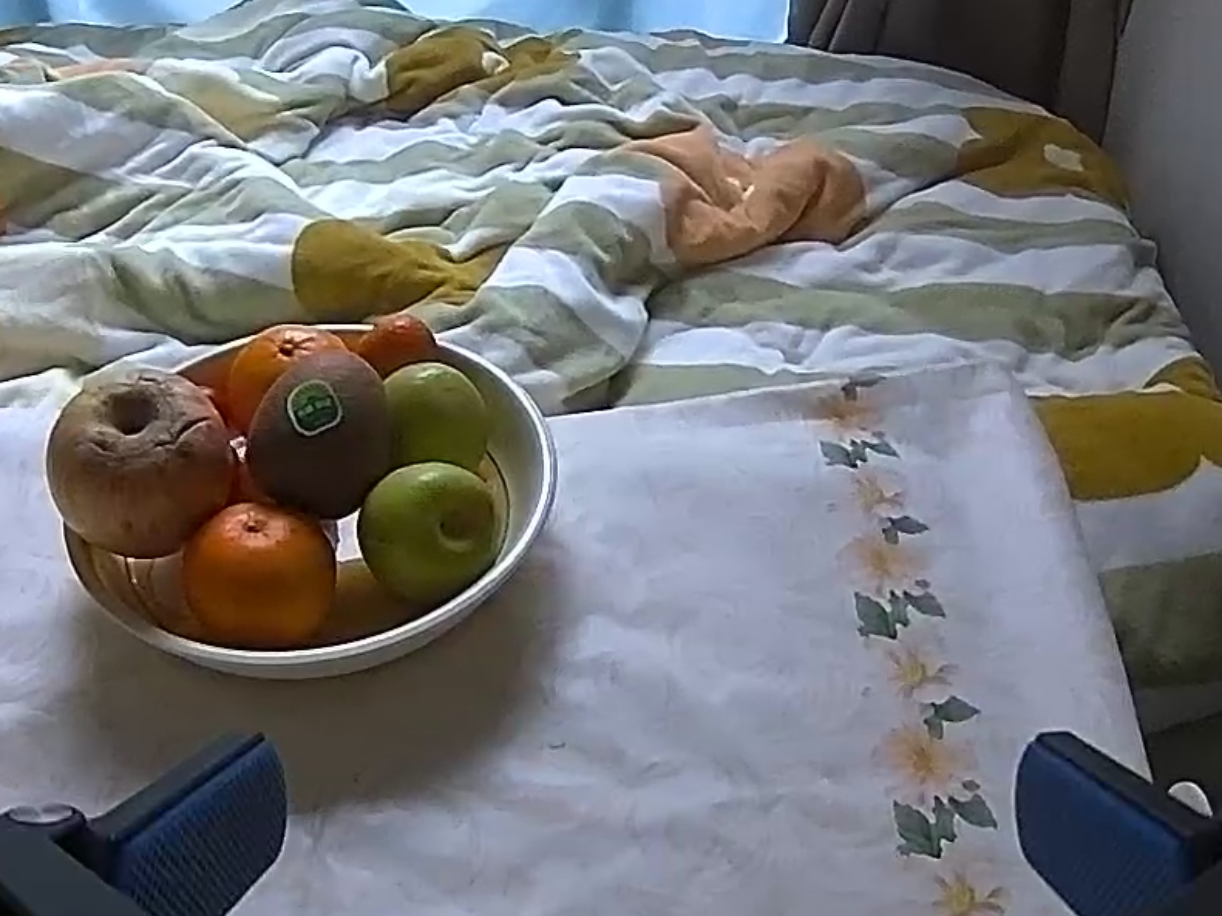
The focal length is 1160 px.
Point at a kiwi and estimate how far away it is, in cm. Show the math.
Position in the image: (320, 437)
Edge pixels: (273, 499), (374, 371)
Size in pixels = √((374 - 273)² + (499 - 371)²) = 163 px
Physical size ≈ 6.1 cm
Distance from the camera = focal length × physical size / size in pixels = 1160 × 6.1 / 163 = 43.4 cm
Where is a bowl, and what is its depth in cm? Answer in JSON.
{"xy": [141, 598], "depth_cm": 40.7}
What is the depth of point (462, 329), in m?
0.766
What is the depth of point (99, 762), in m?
0.370
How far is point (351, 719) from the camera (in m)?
0.395
